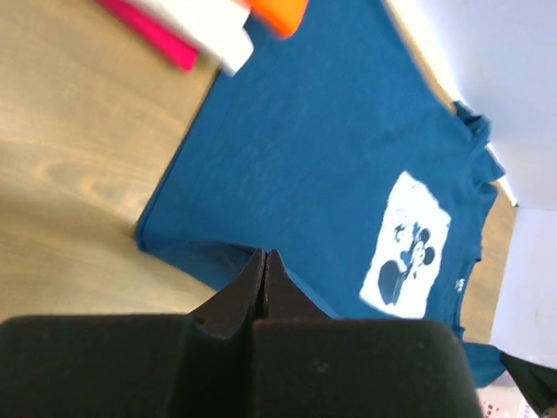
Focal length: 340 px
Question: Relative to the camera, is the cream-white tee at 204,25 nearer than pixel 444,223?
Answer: yes

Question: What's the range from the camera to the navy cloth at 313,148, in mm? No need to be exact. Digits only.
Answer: 319

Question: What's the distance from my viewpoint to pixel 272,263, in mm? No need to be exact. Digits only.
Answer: 123

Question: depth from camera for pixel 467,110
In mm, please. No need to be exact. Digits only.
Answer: 531

